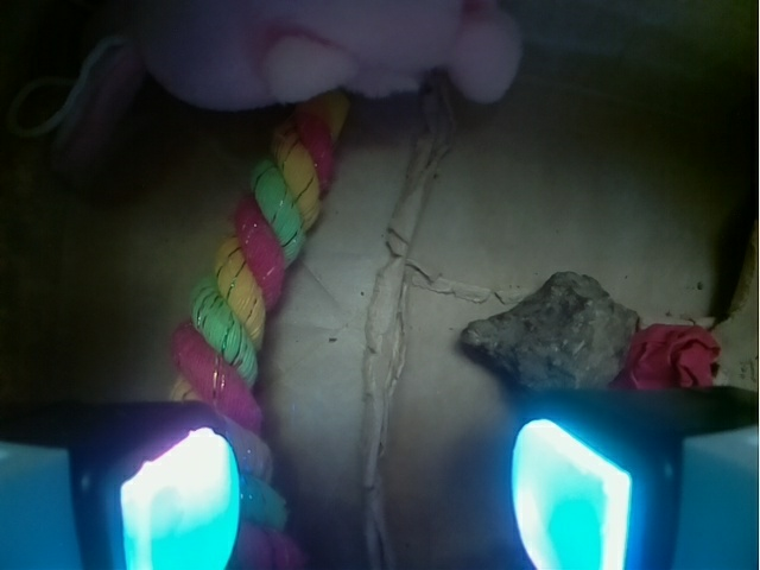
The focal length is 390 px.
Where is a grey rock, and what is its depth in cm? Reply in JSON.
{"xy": [565, 337], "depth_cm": 9.0}
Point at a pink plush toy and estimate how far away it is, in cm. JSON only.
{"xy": [220, 54], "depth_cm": 7.8}
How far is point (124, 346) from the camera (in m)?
0.11
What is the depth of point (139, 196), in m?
0.11
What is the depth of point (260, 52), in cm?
7.7
